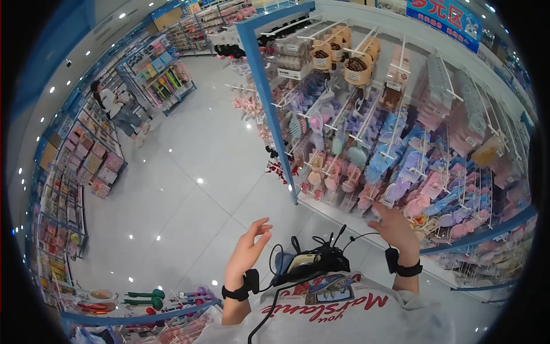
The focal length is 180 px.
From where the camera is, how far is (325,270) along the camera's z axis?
439 millimetres

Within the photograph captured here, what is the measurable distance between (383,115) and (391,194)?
310mm

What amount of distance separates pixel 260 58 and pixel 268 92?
4.85 inches

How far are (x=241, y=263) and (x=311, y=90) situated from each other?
0.682m

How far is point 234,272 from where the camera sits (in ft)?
1.037

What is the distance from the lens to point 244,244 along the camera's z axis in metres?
0.342

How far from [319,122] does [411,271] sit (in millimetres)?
546

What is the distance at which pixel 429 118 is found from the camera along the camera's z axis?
307 millimetres

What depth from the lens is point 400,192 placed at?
0.540 metres

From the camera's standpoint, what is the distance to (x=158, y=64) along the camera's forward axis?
1.982 metres

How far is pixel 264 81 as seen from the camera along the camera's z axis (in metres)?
0.489

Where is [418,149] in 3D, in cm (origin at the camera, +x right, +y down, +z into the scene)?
(44.5, -5.3, 41.1)

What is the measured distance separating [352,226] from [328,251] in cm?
84.7

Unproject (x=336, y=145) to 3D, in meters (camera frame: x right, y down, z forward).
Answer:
(0.245, -0.083, 0.672)

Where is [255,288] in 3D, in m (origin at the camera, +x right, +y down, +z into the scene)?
(-0.048, 0.304, 0.360)

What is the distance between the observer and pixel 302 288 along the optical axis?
0.359m

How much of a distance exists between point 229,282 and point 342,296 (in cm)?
23.3

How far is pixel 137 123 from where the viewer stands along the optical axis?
212.9cm
